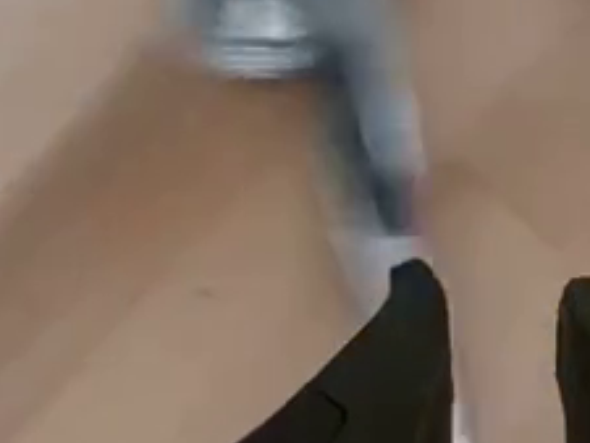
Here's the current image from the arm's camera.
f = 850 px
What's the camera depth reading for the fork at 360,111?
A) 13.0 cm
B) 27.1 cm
A

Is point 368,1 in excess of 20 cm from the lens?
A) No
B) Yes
A

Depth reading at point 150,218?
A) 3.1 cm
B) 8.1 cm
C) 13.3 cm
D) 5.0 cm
C

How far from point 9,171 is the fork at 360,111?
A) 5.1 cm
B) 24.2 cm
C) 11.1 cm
A

